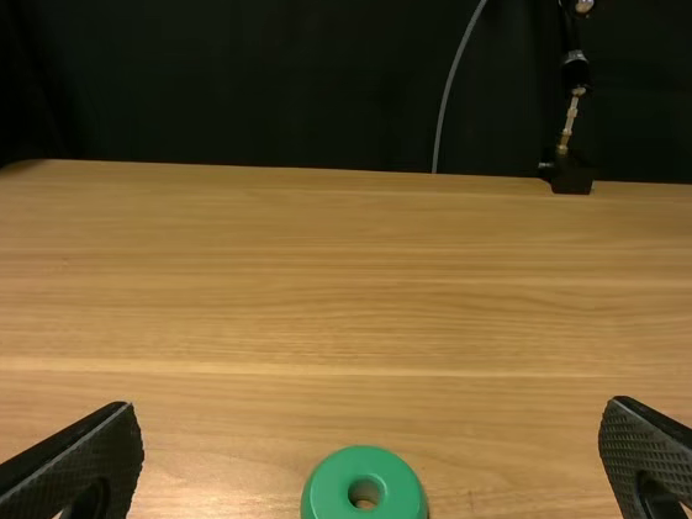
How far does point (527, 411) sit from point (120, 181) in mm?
485

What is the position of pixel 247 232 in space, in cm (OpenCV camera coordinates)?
(-9.4, -2.6, 46.3)

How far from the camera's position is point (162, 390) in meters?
0.292

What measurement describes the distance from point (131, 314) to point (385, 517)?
0.773ft

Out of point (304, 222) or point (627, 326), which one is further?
point (304, 222)

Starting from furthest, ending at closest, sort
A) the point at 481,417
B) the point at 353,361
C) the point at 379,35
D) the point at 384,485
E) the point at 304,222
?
the point at 379,35 > the point at 304,222 > the point at 353,361 > the point at 481,417 > the point at 384,485

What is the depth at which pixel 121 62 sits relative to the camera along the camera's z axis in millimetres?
630

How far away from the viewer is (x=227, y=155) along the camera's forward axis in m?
0.695

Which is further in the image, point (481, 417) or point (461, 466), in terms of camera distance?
point (481, 417)

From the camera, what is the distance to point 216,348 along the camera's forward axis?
1.068ft

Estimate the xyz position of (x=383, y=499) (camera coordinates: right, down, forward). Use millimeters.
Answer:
(17, 107, 214)

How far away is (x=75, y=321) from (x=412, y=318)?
0.240m

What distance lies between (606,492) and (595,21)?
0.623 m

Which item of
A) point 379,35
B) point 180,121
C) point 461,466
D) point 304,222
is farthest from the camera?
point 180,121

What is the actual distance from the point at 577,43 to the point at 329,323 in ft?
1.569

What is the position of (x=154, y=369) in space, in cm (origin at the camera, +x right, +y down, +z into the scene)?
(-12.0, 6.9, 30.7)

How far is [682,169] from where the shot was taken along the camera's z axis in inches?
28.41

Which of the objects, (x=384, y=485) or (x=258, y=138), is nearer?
(x=384, y=485)

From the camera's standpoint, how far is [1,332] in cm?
33.1

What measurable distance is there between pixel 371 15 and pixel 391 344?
45.7cm

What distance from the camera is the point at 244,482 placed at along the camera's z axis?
242 millimetres

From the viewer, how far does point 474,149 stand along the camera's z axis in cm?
68.9

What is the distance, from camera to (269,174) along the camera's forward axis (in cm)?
58.5
